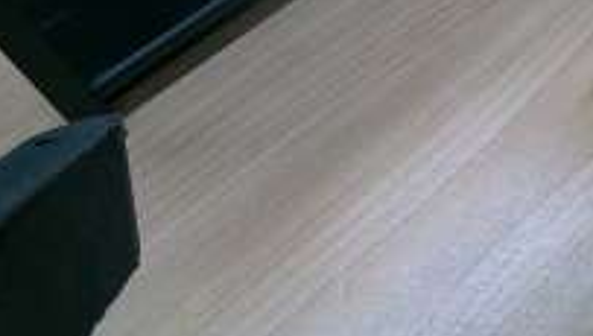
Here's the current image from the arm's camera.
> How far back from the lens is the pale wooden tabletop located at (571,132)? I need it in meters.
0.185 metres
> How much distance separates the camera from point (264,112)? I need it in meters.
0.237 metres
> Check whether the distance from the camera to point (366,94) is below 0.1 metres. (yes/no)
No
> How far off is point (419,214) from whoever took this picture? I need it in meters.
0.189 metres
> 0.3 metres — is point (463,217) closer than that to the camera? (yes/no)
Yes
